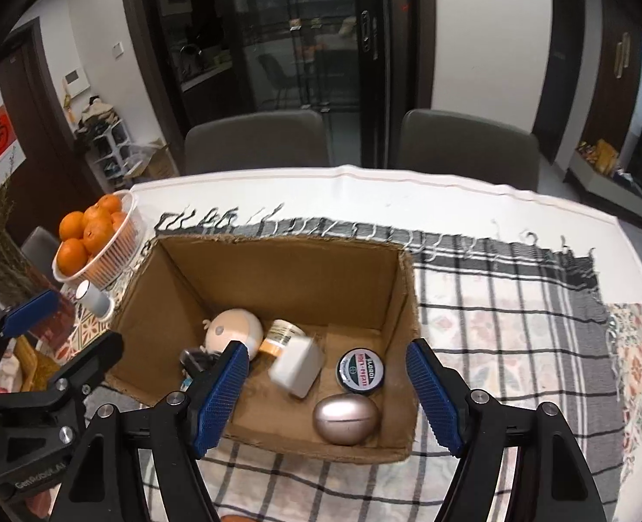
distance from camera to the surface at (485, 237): 38.4 cm
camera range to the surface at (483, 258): 35.6 cm
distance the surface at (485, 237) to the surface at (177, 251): 44.3 cm
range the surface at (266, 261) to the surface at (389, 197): 31.3 cm
